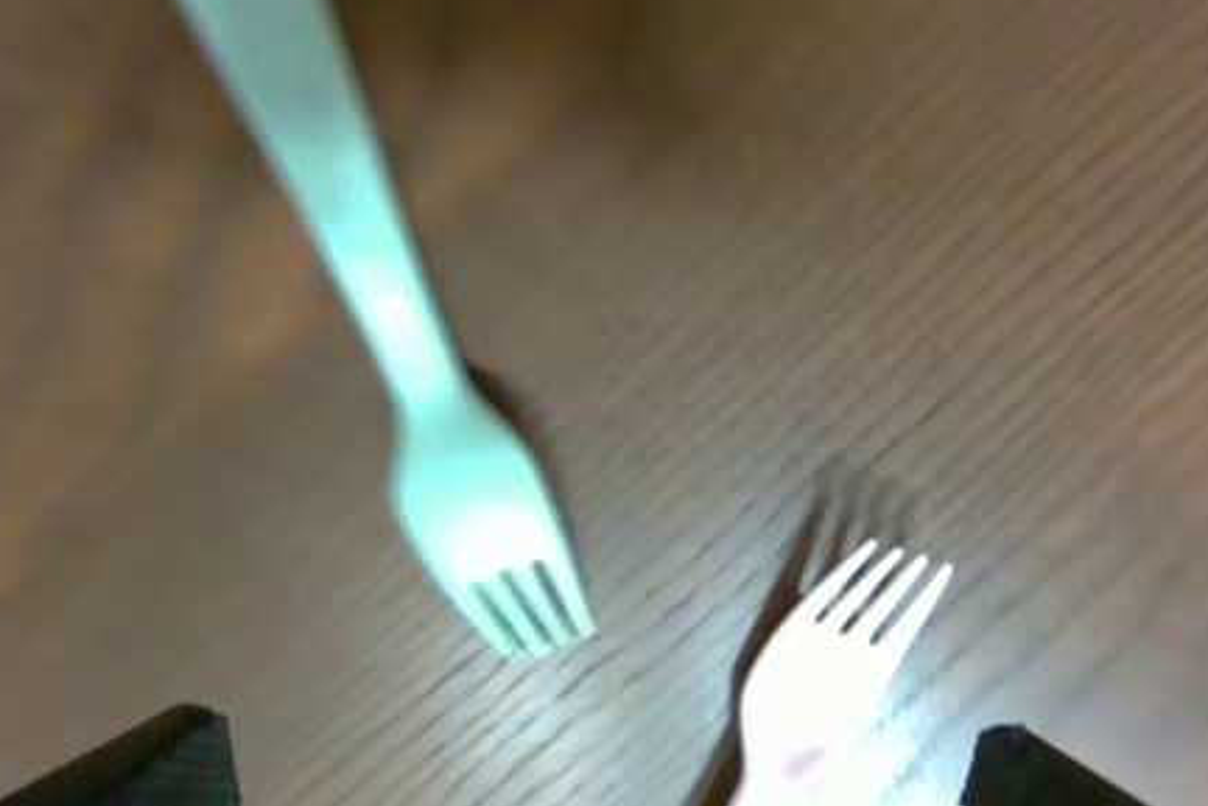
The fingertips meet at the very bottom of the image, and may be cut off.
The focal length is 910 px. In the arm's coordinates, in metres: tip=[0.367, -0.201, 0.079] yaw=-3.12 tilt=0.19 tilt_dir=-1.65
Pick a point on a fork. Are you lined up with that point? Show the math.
Fork: at (473, 502)
Spot straight below the gripper: (586, 528)
Offset right in the picture ≈ -0.022 m
Offset up in the picture ≈ 0.007 m
Picture right, in the arm's axes = (cos(yaw), sin(yaw)) = (cos(-3.12), sin(-3.12)) = (-1.000, -0.022)
Picture up, in the arm's axes = (-sin(yaw), cos(yaw)) = (0.022, -1.000)
Move = offset right × picture right + offset up × picture up = -0.022 × (-1.000, -0.022) + 0.007 × (0.022, -1.000) = (0.022, -0.007) m
Goal = tip + move = (0.367, -0.201) + (0.022, -0.007) = (0.389, -0.208) m
Distance to move = √(0.022² + (-0.007)²) = 0.023 m
Lined up (within 0.02 m)? 0.023 ≥ 0.02, so no
